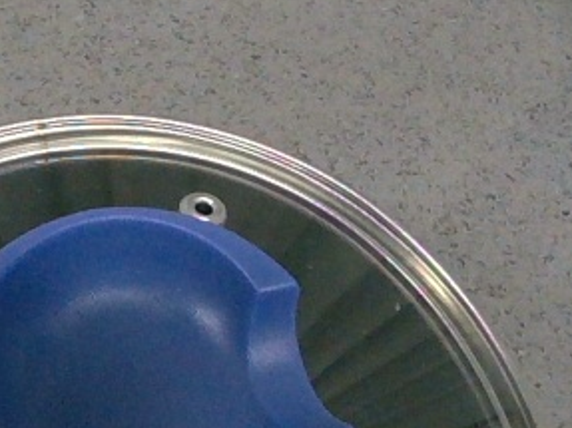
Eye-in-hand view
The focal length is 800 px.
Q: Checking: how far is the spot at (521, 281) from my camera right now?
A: Roughly 30.4 cm.
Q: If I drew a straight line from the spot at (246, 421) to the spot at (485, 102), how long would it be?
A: 27.1 cm or so.
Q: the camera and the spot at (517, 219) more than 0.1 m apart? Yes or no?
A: Yes.
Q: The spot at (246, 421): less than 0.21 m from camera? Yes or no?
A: Yes.
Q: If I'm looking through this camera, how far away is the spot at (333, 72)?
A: It's roughly 34.0 cm from the lens.
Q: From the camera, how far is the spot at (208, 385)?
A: Looks like 11.1 cm.
